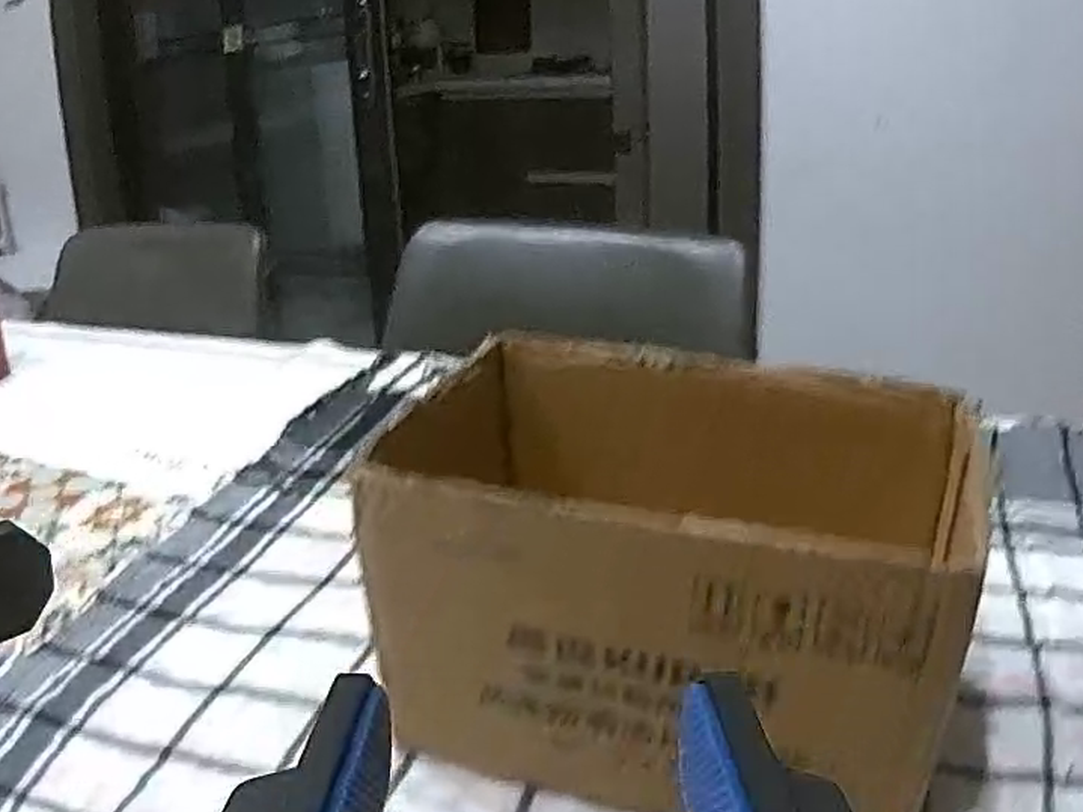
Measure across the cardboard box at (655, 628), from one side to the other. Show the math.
Physical span ≈ 20.5 cm
Opposite edges: (632, 809), (691, 357)
Span in pixels = √((691 - 632)² + (809 - 357)²) = 456 px
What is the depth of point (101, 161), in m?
1.986
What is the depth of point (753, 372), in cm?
41.8
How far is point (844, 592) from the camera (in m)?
0.283
